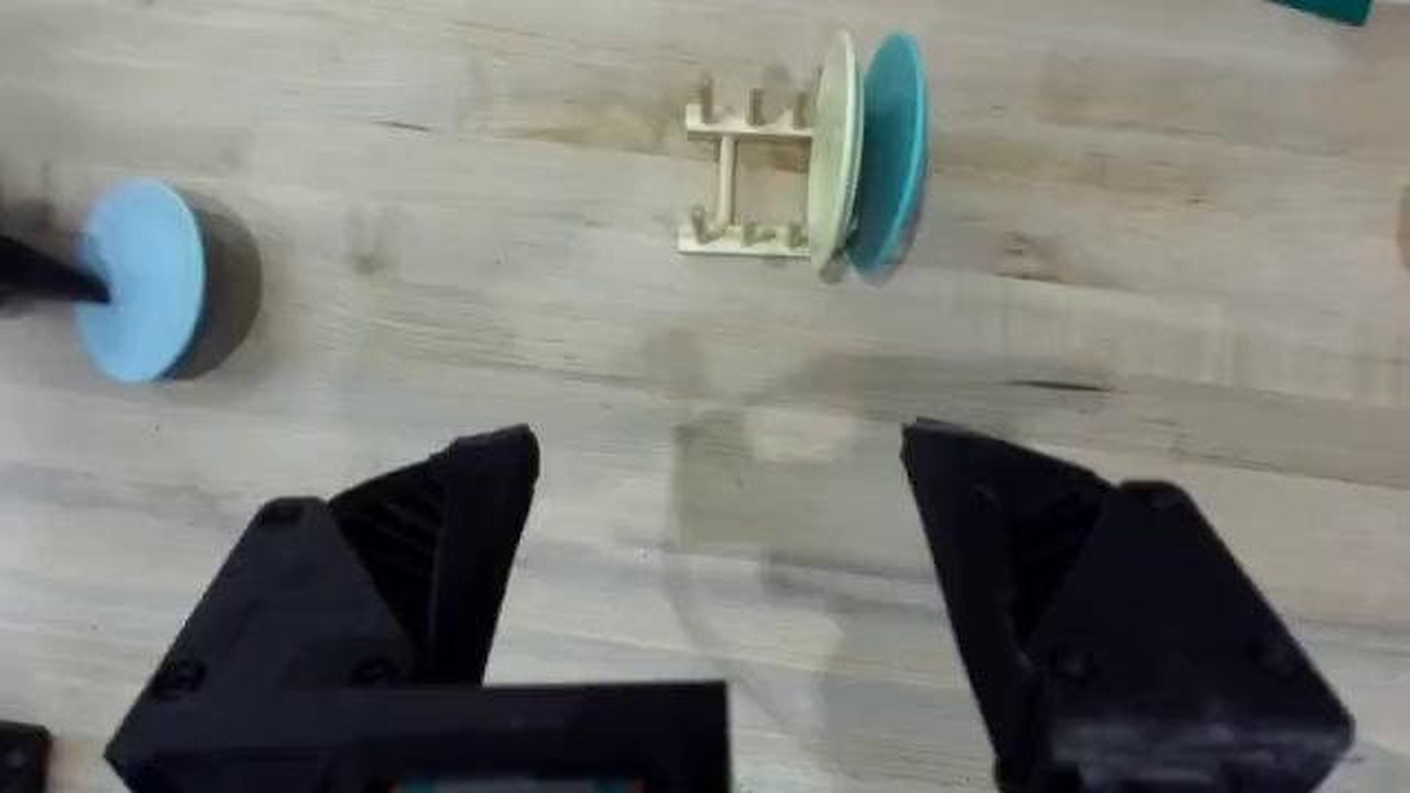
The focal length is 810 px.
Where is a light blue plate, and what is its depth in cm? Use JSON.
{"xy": [144, 254], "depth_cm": 47.2}
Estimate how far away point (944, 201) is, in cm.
46.2
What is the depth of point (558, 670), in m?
0.46
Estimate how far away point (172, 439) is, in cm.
47.3
